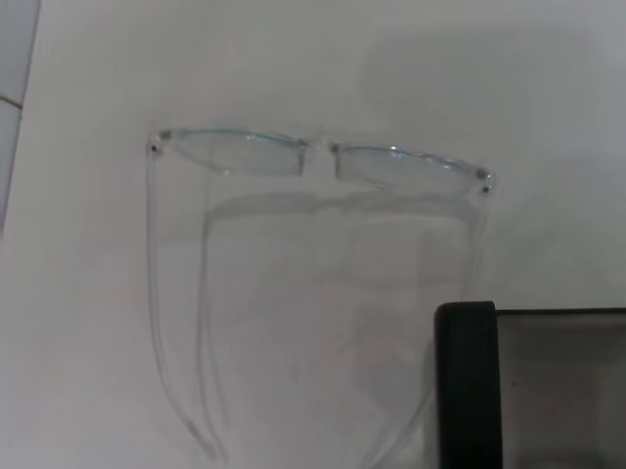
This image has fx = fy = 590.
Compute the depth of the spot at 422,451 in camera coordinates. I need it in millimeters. About 257 millimeters.
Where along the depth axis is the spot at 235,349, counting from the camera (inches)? About 12.2 inches.
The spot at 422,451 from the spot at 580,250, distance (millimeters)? About 107 millimeters.
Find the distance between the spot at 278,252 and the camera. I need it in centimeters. About 31.1 centimeters.
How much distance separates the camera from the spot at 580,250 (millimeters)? About 244 millimeters.
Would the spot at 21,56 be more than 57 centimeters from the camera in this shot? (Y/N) N.
